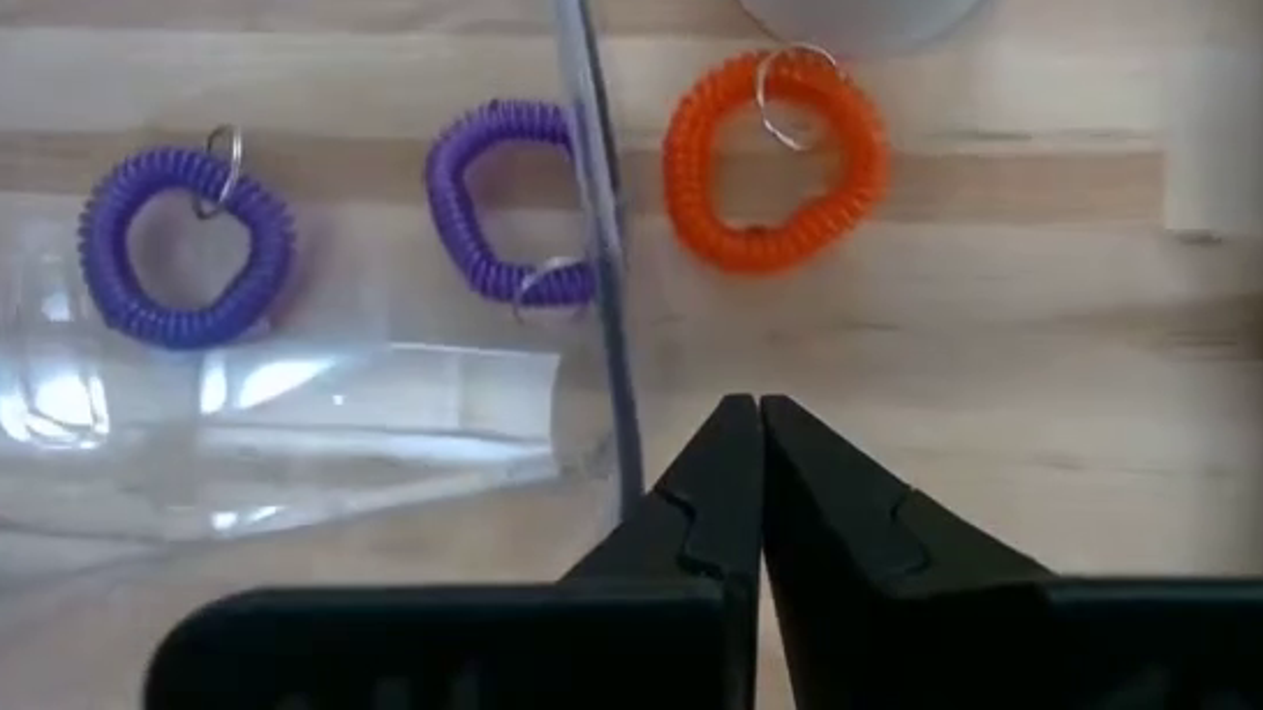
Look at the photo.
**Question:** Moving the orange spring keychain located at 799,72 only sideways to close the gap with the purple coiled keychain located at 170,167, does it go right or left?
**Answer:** Left

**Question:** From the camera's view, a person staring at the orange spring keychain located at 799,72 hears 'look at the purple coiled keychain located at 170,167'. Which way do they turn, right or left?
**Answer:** Left

